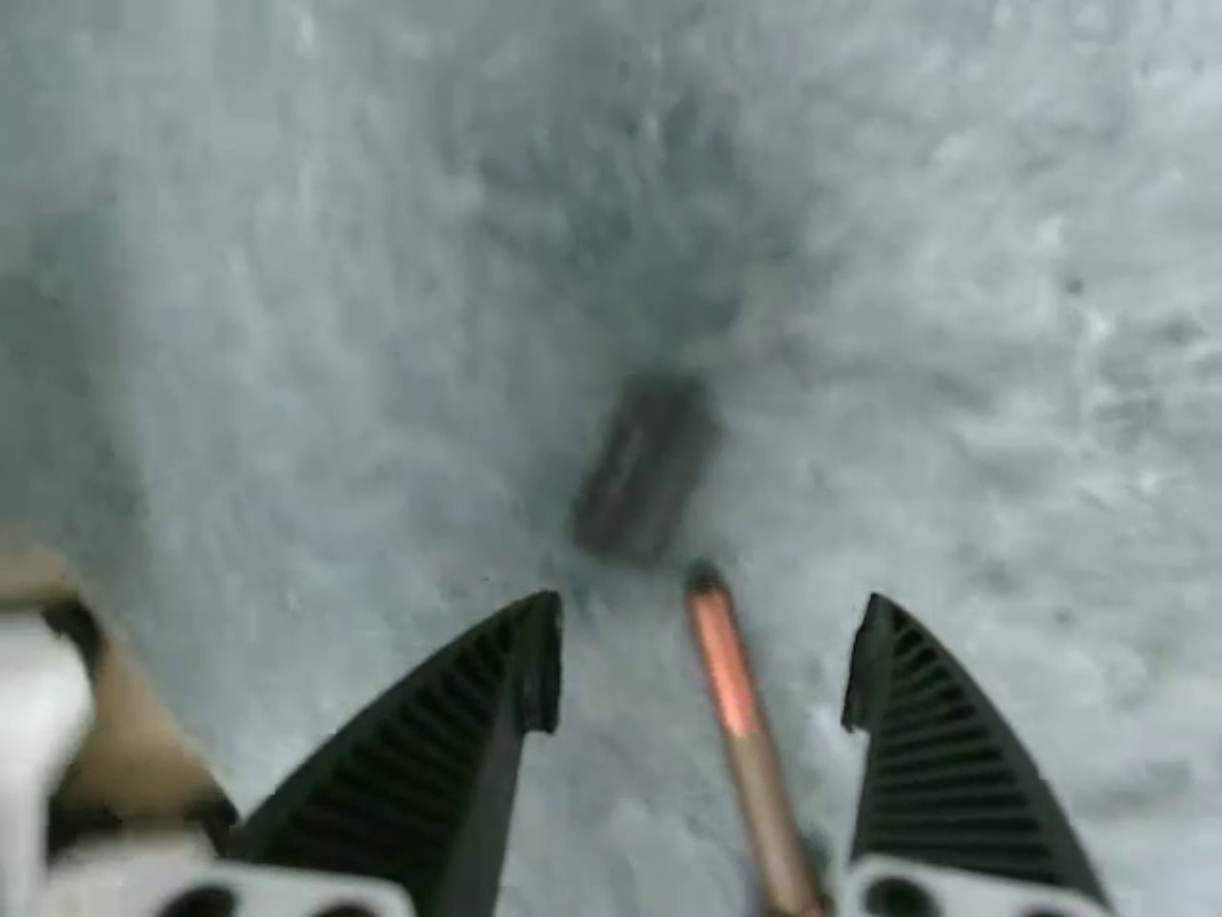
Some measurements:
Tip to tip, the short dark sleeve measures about 4.1 centimeters.
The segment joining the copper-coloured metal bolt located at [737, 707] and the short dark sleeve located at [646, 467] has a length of 5.2 centimeters.
